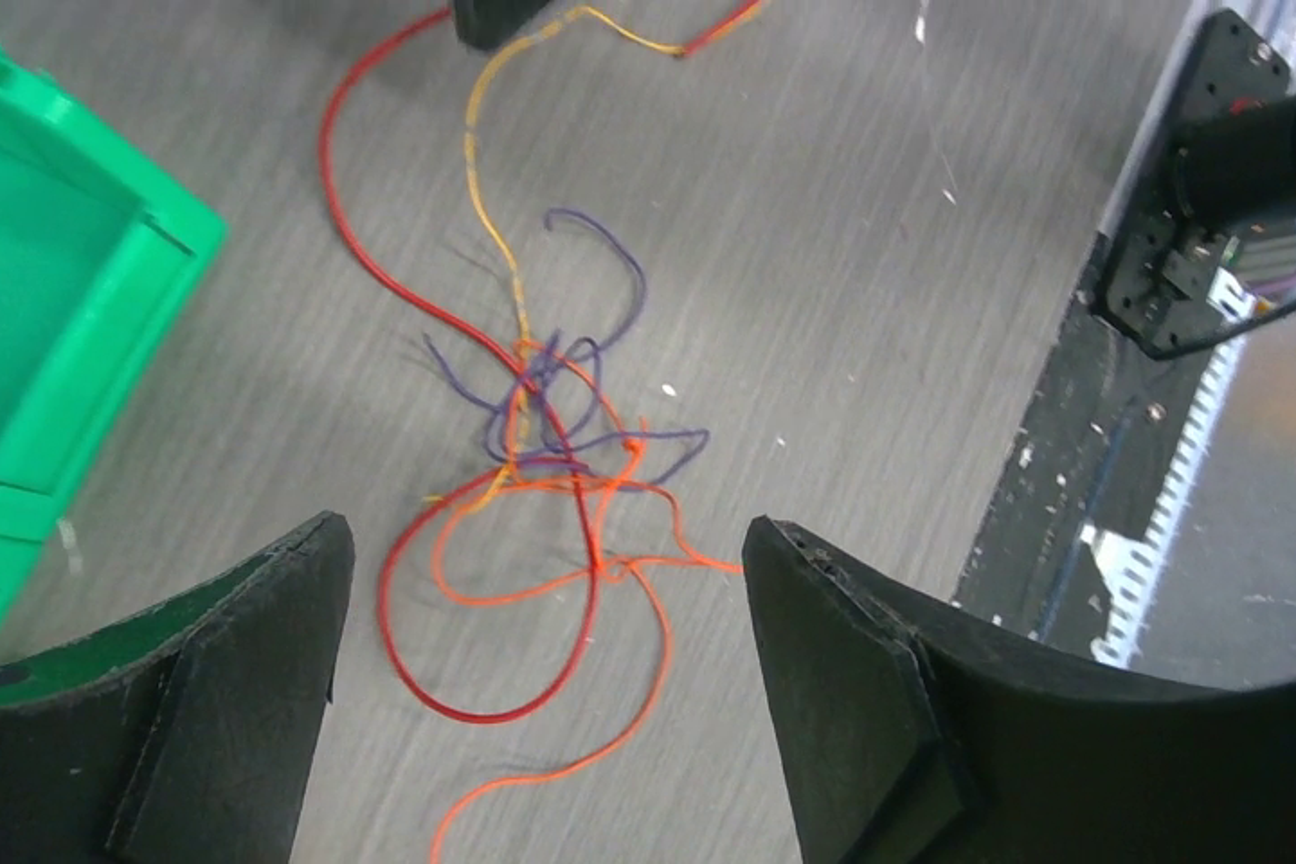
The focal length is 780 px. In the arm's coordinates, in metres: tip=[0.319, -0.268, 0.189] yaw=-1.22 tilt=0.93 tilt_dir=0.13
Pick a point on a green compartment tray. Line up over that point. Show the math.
Green compartment tray: at (15, 247)
Where the gripper would land: (442, 489)
Error right in the picture ≈ -0.149 m
Error up in the picture ≈ 0.087 m
Picture right, in the arm's axes = (cos(yaw), sin(yaw)) = (cos(-1.22), sin(-1.22)) = (0.344, -0.939)
Picture up, in the arm's axes = (-sin(yaw), cos(yaw)) = (0.939, 0.344)
Move = error right × picture right + error up × picture up = -0.149 × (0.344, -0.939) + 0.087 × (0.939, 0.344) = (0.030, 0.170) m
New position = tip + move = (0.319, -0.268) + (0.030, 0.170) = (0.349, -0.098) m
Distance to move = √(0.030² + 0.170²) = 0.173 m
Lined up already (within 0.02 m)? 0.173 ≥ 0.02, so no
